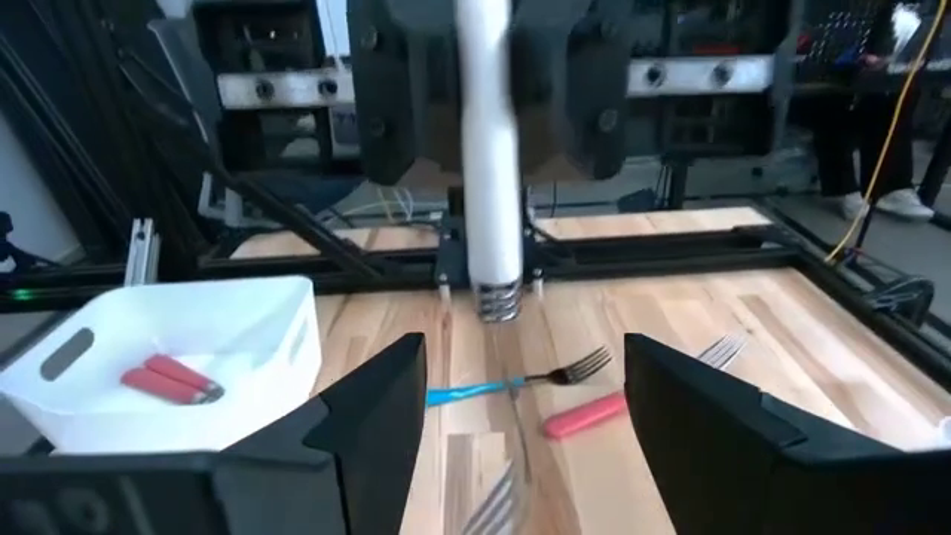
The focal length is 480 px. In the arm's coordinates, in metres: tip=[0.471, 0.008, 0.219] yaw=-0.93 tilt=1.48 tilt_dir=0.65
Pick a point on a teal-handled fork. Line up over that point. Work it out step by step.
Teal-handled fork: pixel (580, 370)
Spot straight below the gripper: below the picture
Error right in the picture ≈ 0.066 m
Error up in the picture ≈ 0.259 m
Picture right, in the arm's axes = (cos(yaw), sin(yaw)) = (cos(-0.93), sin(-0.93)) = (0.598, -0.802)
Picture up, in the arm's axes = (-sin(yaw), cos(yaw)) = (0.802, 0.598)
Move = error right × picture right + error up × picture up = 0.066 × (0.598, -0.802) + 0.259 × (0.802, 0.598) = (0.247, 0.102) m
Target = tip + move = (0.471, 0.008) + (0.247, 0.102) = (0.718, 0.110) m
Distance to move = √(0.247² + 0.102²) = 0.267 m
Lined up before the move (within 0.02 m)? 0.267 ≥ 0.02, so no
